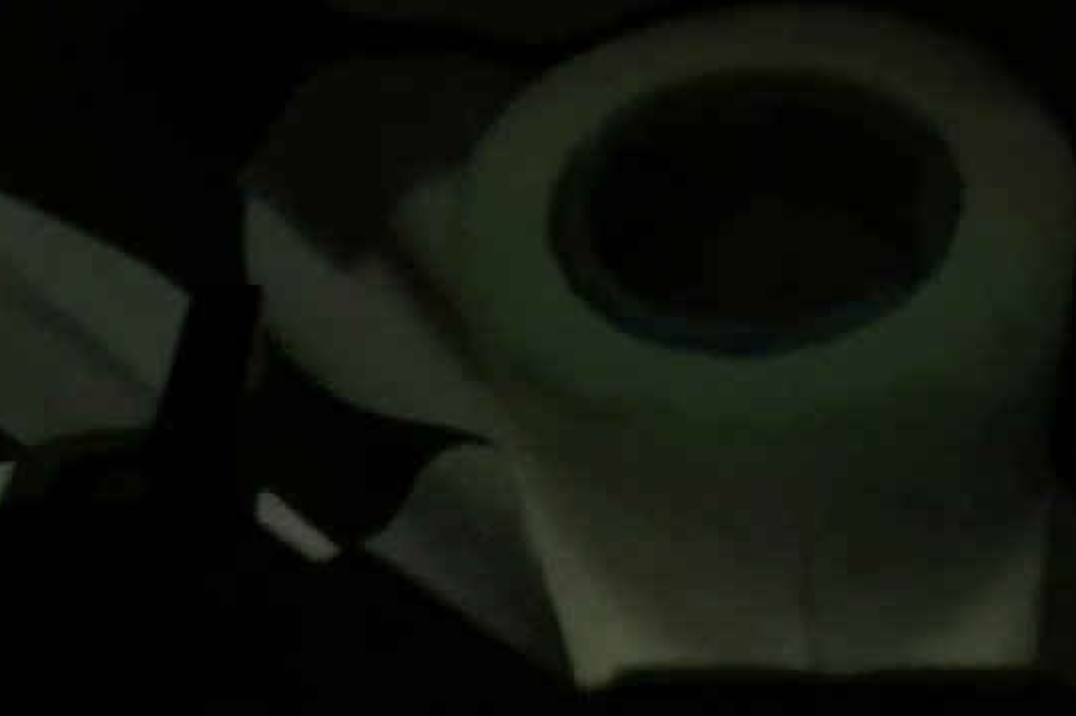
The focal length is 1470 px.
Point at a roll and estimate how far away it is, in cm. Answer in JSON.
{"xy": [743, 239], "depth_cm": 14.6}
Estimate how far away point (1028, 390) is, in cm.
12.4
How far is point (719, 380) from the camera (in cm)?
12.2
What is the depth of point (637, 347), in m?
0.125
